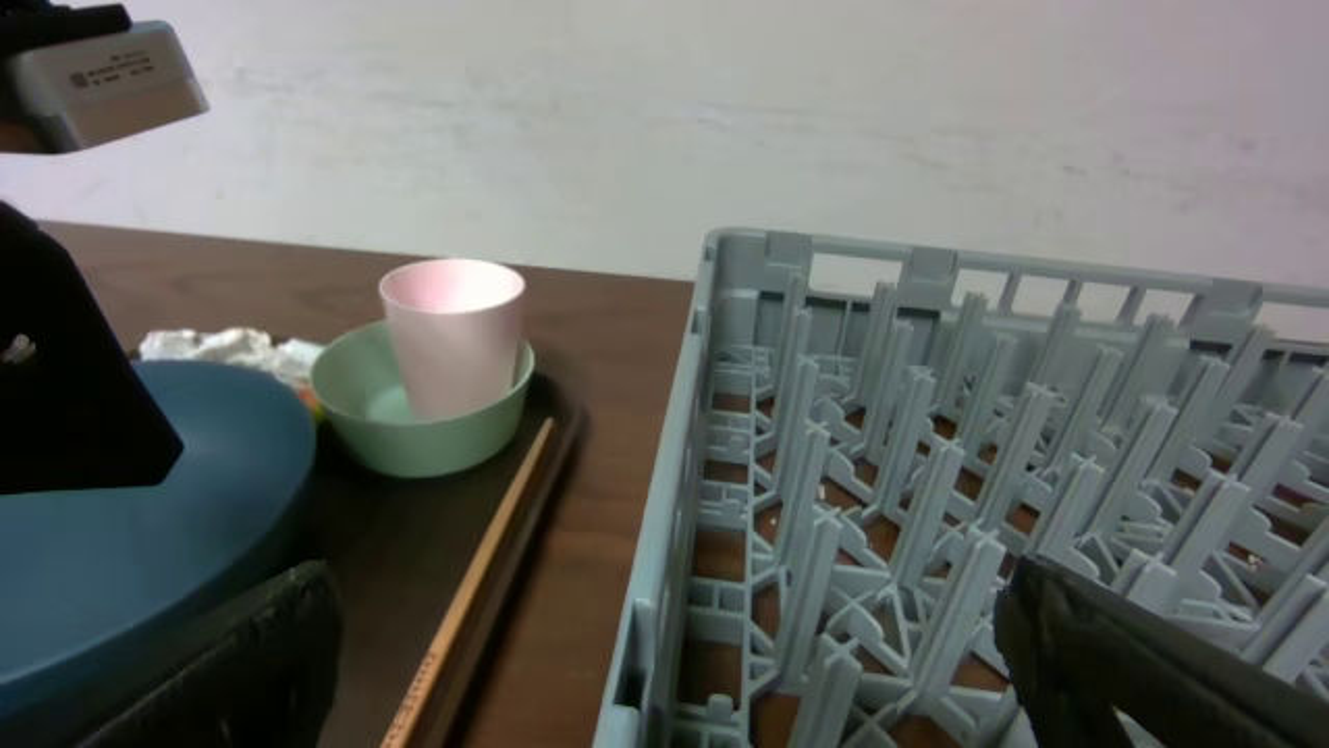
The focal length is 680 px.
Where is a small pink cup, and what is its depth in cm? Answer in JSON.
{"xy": [445, 345], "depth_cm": 34.1}
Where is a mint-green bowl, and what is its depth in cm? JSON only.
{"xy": [408, 447], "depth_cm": 33.4}
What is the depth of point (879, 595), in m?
0.29
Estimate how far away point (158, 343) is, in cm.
39.7
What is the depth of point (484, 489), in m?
0.35
